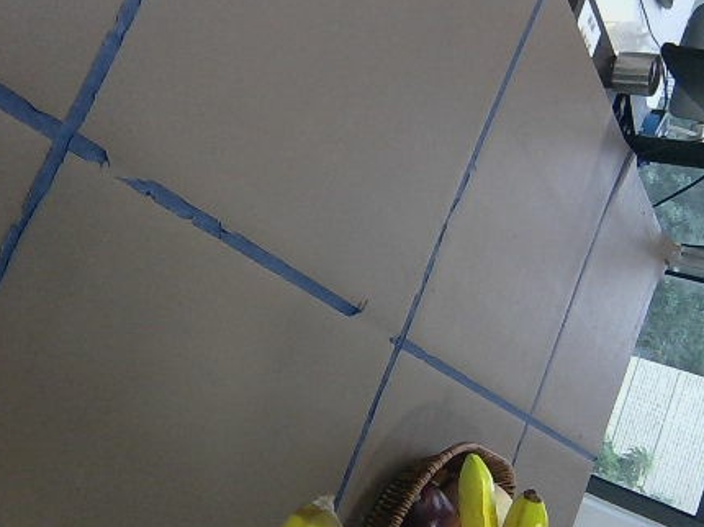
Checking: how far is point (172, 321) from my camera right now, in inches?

18 in

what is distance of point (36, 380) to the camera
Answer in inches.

15 in

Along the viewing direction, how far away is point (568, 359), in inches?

43 in

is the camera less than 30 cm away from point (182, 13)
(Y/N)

N

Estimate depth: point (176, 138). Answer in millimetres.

414 mm

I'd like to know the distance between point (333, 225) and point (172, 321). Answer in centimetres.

16 cm

